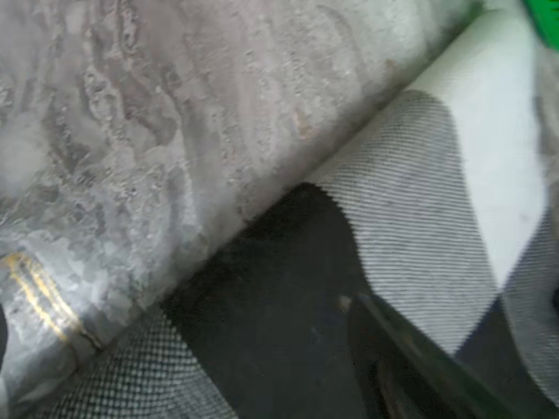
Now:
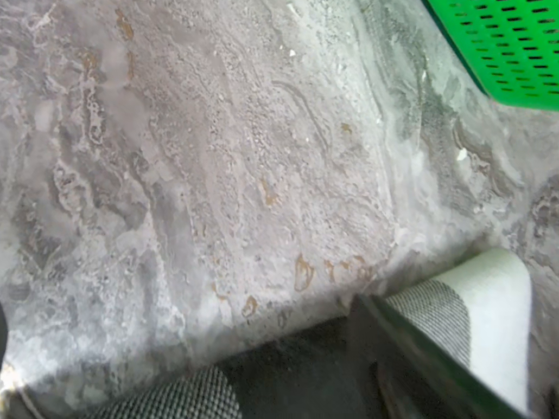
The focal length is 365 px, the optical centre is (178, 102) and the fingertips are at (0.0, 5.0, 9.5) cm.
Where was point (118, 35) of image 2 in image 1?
out of view
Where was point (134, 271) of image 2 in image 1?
[162, 187]
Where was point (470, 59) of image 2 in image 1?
[536, 4]
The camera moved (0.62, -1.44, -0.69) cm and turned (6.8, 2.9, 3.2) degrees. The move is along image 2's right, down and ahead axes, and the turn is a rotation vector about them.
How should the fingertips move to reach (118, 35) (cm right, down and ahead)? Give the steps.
In image 1: out of view, so can't triangulate
Estimated depth ≈ 14.3 cm
Right of the camera = (x − centre x) × depth / focal length = (118 − 178) × 14.3 / 365 = -2.4 cm
Down from the camera = (y − centre y) × depth / focal length = (35 − 102) × 14.3 / 365 = -2.6 cm
From the fingertips = (right, down, depth) − fingertips = (-2.4, -2.6, 14.3) − (0.0, 5.0, 9.5) = (-2.4, -7.6, 4.8) cm
Would closing now pinch that exact spot? no
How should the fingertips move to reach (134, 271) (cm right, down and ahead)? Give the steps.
In image 1: (162, 187)
Lens distortion: small, but non-square pixels can throw off triangulation
Estimated depth ≈ 14.0 cm
Right of the camera ≈ -1.7 cm
Down from the camera ≈ 6.1 cm
From the fingertips = (right, down, depth) − fingertips = (-1.7, 6.1, 14.0) − (0.0, 5.0, 9.5) = (-1.7, 1.1, 4.5) cm
Would closing now pinch that exact spot? no
